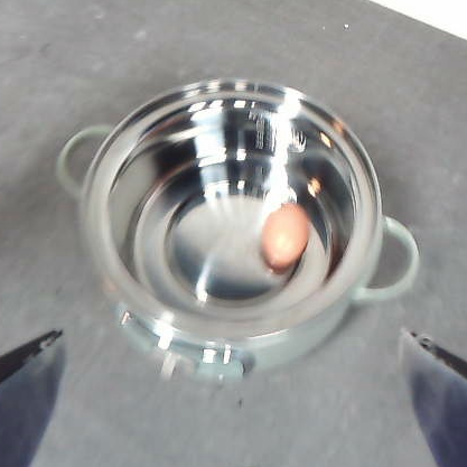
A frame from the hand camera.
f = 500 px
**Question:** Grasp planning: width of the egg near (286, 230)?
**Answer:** 4.7 centimetres

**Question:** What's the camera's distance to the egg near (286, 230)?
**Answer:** 46.8 centimetres

